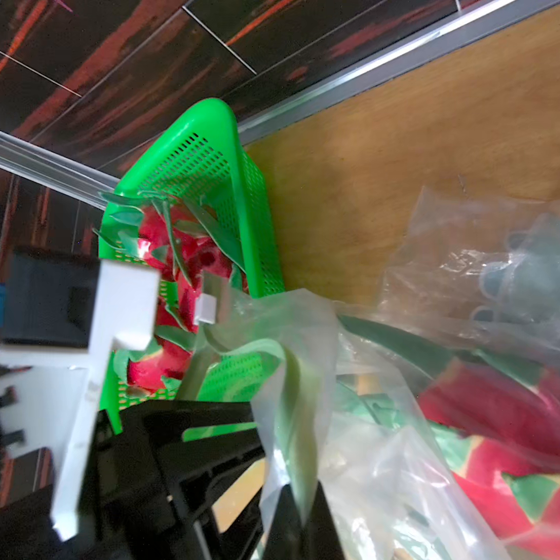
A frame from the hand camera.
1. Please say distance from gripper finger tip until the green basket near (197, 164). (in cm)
43.7 cm
